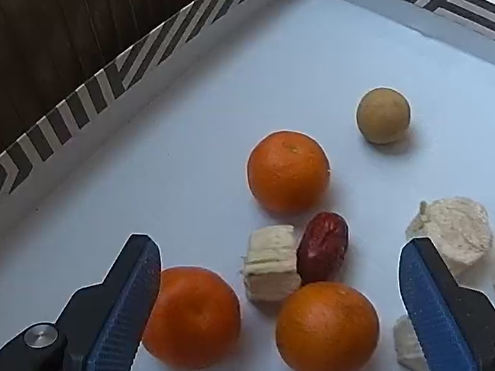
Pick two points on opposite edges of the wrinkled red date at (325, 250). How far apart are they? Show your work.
Actual span ≈ 1.7 cm
Opposite edges: (300, 241), (344, 257)
Span in the image = √((344 − 300)² + (257 − 241)²) = 47 px
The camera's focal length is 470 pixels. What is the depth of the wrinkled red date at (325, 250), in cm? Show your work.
Distance from the camera = focal length × actual span ÷ span in the image = 470 × 1.7 ÷ 47 = 17.0 cm
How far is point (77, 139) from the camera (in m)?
0.19
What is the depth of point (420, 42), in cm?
25.7
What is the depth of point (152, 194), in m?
0.19
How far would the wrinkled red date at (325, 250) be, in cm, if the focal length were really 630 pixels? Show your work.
Distance from the camera = focal length × actual span ÷ span in the image = 630 × 1.7 ÷ 47 = 22.8 cm
